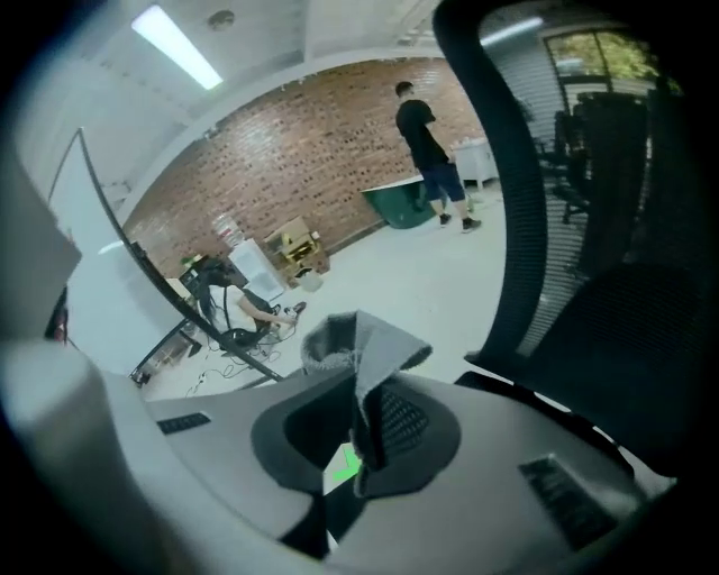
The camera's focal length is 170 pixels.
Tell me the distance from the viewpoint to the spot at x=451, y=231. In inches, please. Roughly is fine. About 68 in.
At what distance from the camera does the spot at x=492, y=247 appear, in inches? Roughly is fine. Roughly 51 in.
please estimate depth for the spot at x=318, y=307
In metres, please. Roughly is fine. Its depth is about 1.69 m.
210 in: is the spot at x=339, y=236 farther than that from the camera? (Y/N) N
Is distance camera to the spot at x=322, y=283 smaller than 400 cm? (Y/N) Y
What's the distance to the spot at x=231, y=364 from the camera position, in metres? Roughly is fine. That's 1.48 m.
